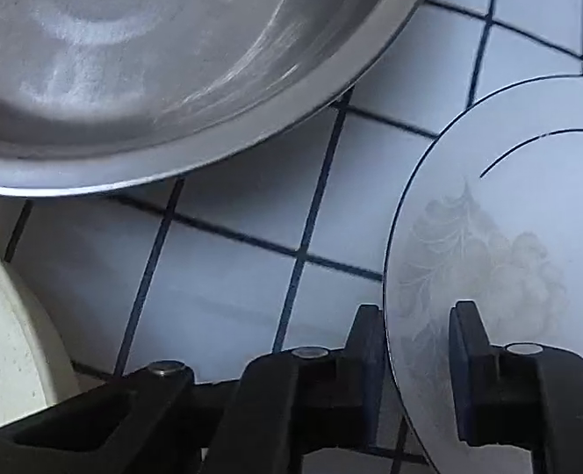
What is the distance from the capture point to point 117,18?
182 mm

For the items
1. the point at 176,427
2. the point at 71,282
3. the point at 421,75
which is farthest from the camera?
the point at 421,75

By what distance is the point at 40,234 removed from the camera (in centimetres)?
16.5

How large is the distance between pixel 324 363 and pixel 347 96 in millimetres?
99

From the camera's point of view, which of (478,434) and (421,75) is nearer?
(478,434)

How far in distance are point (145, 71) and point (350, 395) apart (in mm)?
116

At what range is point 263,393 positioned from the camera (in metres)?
0.09

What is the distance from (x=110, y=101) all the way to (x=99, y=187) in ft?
0.21

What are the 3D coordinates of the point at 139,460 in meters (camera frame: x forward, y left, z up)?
(0.076, 0.019, -0.027)

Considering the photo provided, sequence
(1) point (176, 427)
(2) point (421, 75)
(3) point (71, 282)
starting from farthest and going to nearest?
1. (2) point (421, 75)
2. (3) point (71, 282)
3. (1) point (176, 427)

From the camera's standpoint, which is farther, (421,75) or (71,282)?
(421,75)

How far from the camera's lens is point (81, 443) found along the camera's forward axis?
0.09m

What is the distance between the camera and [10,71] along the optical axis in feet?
0.57

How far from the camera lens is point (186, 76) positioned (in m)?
0.18

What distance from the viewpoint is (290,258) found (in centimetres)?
17.3

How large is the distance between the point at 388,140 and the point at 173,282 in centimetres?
7.2

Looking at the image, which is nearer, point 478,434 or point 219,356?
point 478,434

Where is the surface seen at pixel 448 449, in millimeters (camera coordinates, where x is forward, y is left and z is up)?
(154, -37, -54)

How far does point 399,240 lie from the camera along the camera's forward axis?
0.548ft

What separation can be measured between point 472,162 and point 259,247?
0.06m

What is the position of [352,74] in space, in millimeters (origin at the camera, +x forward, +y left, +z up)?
(129, -12, 33)

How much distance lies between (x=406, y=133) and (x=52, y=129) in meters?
0.10

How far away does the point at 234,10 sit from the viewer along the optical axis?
7.37 inches
